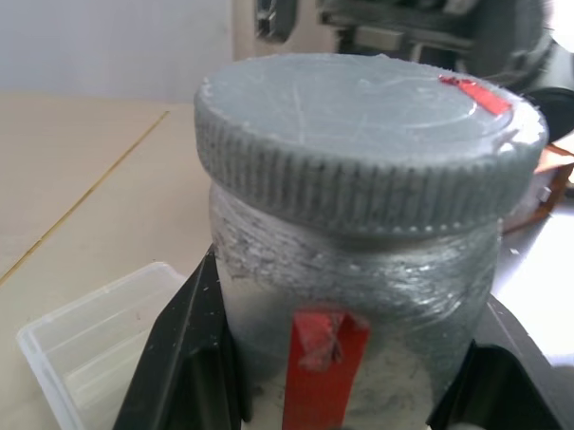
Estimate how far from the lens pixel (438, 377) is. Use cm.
About 6.1 cm.
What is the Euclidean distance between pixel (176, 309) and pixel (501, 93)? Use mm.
About 68 mm.
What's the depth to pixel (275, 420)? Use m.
About 0.065 m.
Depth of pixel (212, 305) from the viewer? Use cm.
About 6.7 cm.
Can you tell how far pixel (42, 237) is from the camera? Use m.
About 0.329 m.
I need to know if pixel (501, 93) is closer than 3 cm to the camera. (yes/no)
No.
